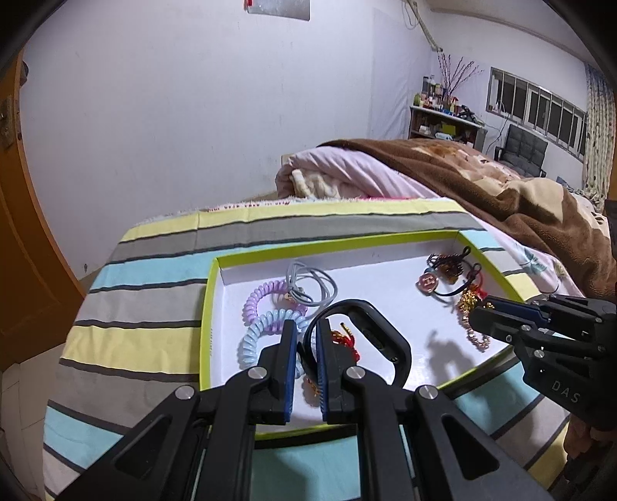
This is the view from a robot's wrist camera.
Can you measure the spot at <130, 339> to the spot at <400, 182> (inches)? Just the number. Answer: 21.3
How far away from the viewer does the spot at <459, 333> sit (inches)? Just the number. Answer: 6.8
In this picture, how far from the camera is the spot at <389, 90> (inches)? Just the number. Answer: 58.1
The spot at <429, 304> is how far from the camera (inches)? Just the number. Answer: 7.8
Camera-to-spot at <467, 264> range (inches)? Just the number. Answer: 9.0
Which is farther out, the spot at <400, 182> or the spot at <130, 339>? Answer: spot at <400, 182>
I want to know how far the spot at <185, 417> is from the camera. (in inches) Just the number. Answer: 2.0
What distance separates the spot at <389, 90> from the spot at <467, 264> (inches)? Just the number. Answer: 77.5
